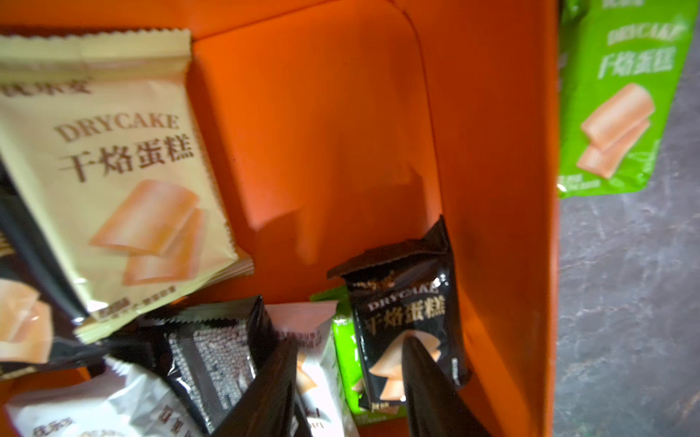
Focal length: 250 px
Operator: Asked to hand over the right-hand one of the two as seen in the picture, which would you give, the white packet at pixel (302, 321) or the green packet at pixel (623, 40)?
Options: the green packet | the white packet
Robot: the green packet
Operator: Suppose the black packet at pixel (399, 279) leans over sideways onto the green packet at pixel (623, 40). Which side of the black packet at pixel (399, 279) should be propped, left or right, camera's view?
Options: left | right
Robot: right
